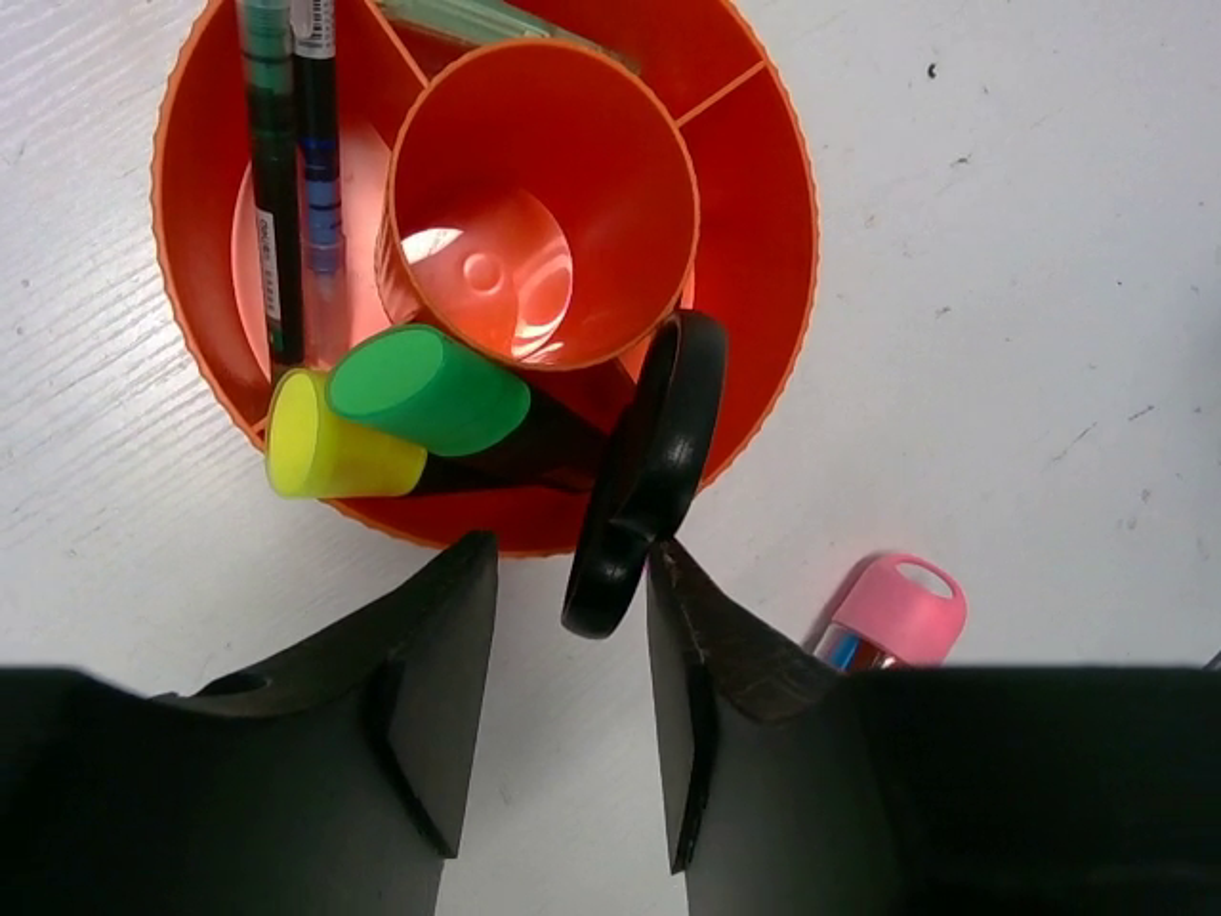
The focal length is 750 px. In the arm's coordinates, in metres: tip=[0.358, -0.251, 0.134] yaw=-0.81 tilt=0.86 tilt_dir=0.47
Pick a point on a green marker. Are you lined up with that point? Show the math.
Green marker: pixel (413, 386)
Going straight down, the gripper lands at: (569, 549)
Error right in the picture ≈ -0.030 m
Error up in the picture ≈ 0.032 m
Picture right, in the arm's axes = (cos(yaw), sin(yaw)) = (cos(-0.81), sin(-0.81)) = (0.689, -0.724)
Picture up, in the arm's axes = (-sin(yaw), cos(yaw)) = (0.724, 0.689)
Move = error right * picture right + error up * picture up = -0.030 * (0.689, -0.724) + 0.032 * (0.724, 0.689) = (0.002, 0.044) m
Goal = tip + move = (0.358, -0.251) + (0.002, 0.044) = (0.360, -0.207) m
Distance to move = sqrt(0.002^2 + 0.044^2) = 0.044 m
Lined up (within 0.02 m)? 0.044 >= 0.02, so no
